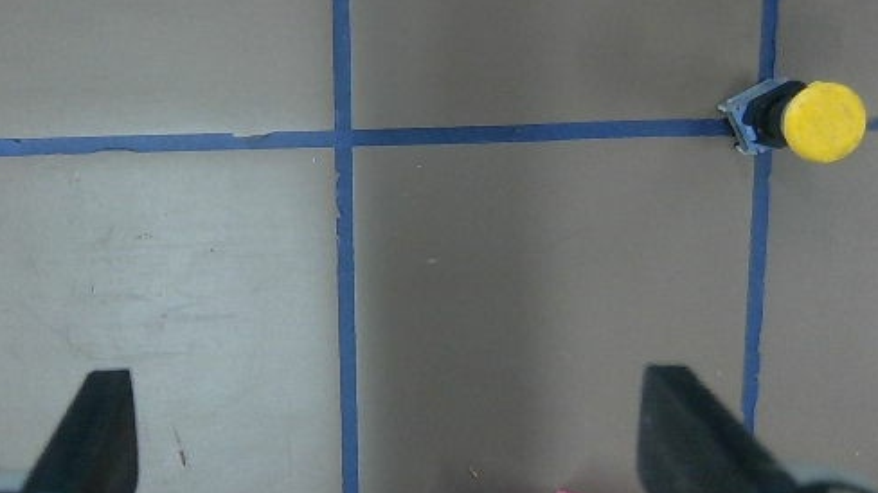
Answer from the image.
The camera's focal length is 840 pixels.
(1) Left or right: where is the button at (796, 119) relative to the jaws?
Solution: right
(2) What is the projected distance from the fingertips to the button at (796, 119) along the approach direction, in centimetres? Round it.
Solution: 26cm
